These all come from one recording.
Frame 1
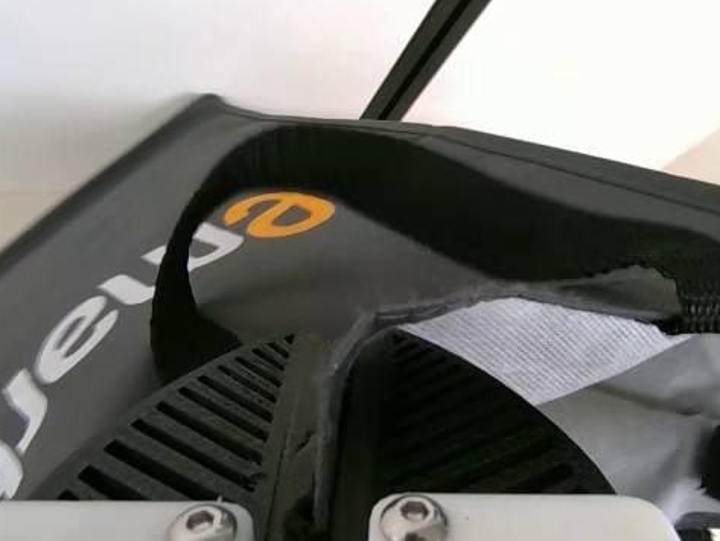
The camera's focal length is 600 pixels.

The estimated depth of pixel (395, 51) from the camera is 44 cm.
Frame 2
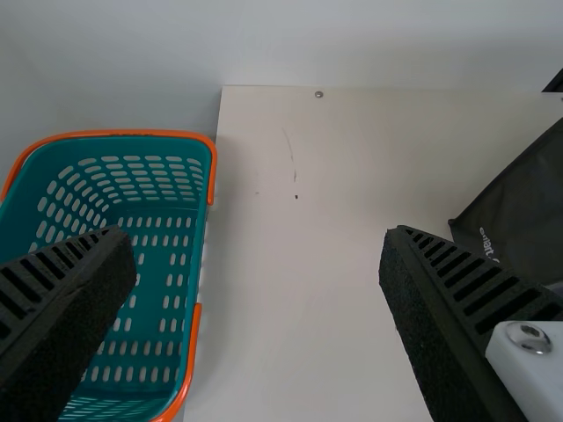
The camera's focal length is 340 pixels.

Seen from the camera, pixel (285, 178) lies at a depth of 52 cm.
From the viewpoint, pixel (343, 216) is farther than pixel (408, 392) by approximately 10 cm.
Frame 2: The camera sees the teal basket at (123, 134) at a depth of 50 cm.
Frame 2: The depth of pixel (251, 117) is 57 cm.
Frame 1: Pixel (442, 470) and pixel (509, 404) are 2 cm apart.
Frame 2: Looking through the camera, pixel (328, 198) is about 50 cm away.
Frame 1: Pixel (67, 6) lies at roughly 34 cm from the camera.
